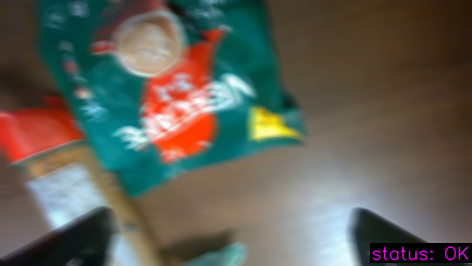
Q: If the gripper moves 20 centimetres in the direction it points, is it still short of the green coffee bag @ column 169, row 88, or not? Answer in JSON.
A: {"result": false}
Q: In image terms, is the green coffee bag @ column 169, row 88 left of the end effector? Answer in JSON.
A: {"result": true}
